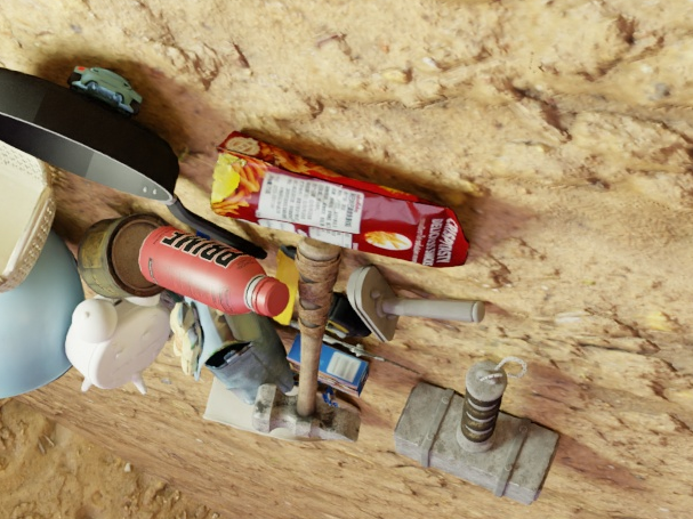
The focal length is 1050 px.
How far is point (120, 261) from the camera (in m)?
1.095
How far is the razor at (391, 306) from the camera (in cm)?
96.6
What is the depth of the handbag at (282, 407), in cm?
146.9
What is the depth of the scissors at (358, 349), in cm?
115.0
